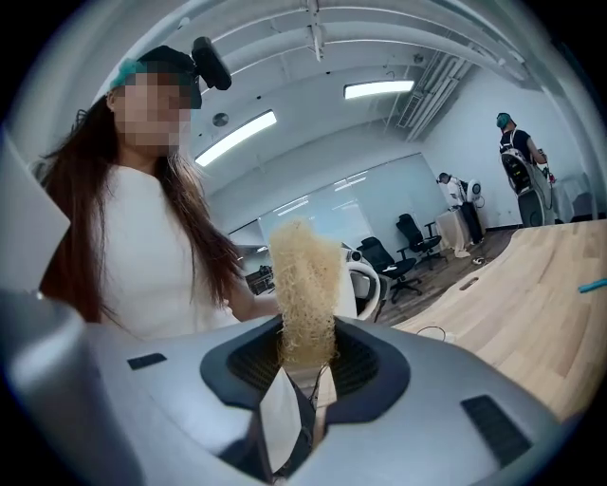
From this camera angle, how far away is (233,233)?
3.346m

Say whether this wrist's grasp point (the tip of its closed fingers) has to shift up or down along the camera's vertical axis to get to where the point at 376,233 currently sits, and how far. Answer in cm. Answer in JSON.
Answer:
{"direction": "up", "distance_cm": 28.8}

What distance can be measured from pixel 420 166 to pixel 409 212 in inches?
49.49

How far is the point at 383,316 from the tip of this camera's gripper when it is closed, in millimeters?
2120

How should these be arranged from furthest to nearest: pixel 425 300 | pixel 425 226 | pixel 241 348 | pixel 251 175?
pixel 251 175, pixel 425 226, pixel 425 300, pixel 241 348

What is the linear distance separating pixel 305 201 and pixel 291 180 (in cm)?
57.2

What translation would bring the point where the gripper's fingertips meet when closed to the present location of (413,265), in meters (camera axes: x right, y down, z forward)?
(1.688, 0.266, 1.816)

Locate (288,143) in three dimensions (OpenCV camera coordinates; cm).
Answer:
(-35.7, -218.1, 270.7)

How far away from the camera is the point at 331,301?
9.4cm

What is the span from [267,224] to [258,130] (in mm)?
2001

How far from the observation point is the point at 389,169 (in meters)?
2.784

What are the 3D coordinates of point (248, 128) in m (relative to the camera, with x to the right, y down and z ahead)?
(-0.730, -1.481, 1.457)

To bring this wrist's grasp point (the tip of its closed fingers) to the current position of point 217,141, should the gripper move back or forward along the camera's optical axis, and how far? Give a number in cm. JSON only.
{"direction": "forward", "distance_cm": 133.2}

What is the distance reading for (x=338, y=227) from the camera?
3.059m

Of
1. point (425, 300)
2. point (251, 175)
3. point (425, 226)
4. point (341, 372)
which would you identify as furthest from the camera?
point (251, 175)

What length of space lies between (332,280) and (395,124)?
4364 millimetres

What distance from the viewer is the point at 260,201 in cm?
314.3

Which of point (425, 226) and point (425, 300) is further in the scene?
point (425, 226)

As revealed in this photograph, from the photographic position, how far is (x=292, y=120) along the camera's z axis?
2.097 m

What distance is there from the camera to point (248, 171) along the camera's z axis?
311.0cm

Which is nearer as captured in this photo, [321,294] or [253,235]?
[321,294]

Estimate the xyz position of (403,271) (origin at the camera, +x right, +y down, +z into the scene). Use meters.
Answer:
(1.510, 0.416, 1.937)

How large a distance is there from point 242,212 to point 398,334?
3599 millimetres

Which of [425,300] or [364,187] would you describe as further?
[364,187]

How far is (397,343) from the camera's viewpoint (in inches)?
2.17

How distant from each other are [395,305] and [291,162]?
340.5 centimetres

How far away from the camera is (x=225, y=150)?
1631 millimetres
